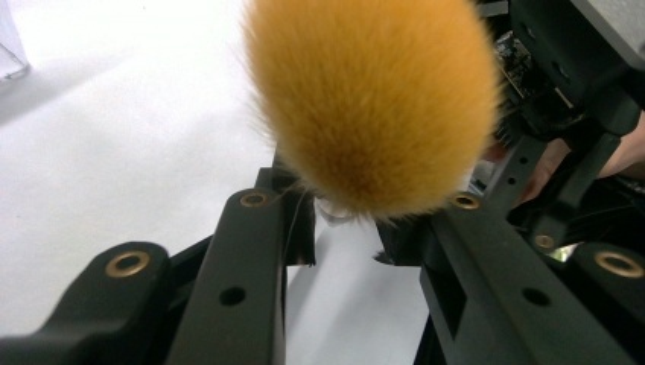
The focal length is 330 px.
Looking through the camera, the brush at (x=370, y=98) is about 62 millimetres away.
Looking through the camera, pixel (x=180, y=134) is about 210 millimetres away.
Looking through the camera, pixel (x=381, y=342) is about 205 millimetres away.
